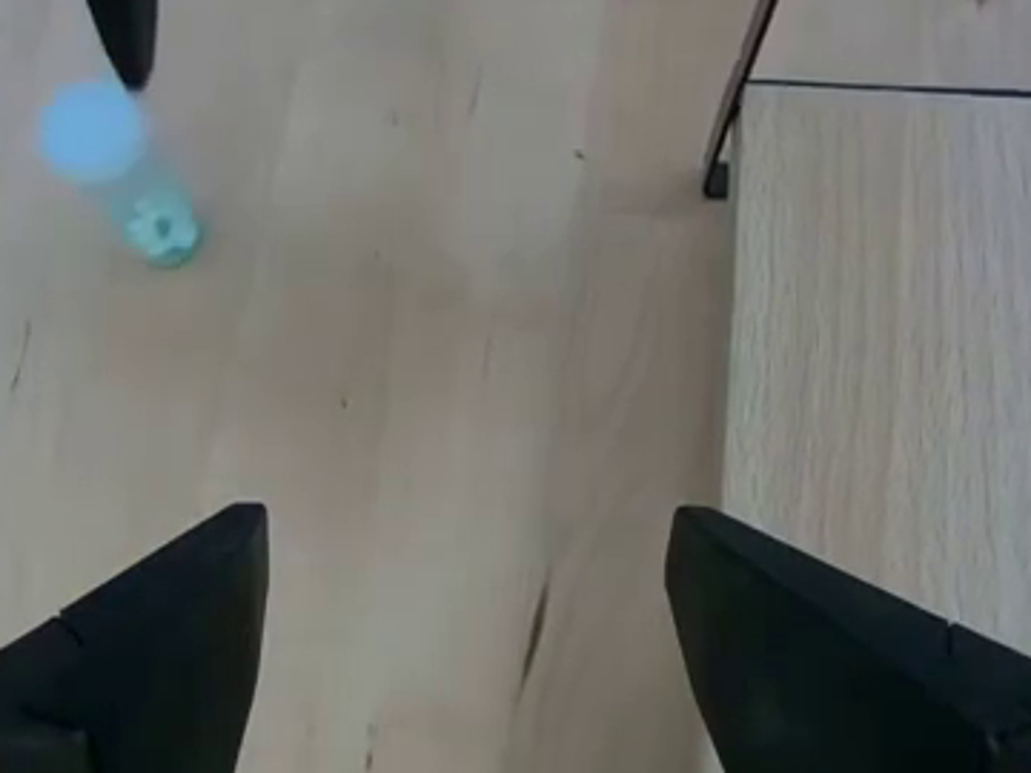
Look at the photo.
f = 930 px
Prompt: 58 millimetres of clearance, enough for the white cap at pixel column 93, row 133?
Response: yes

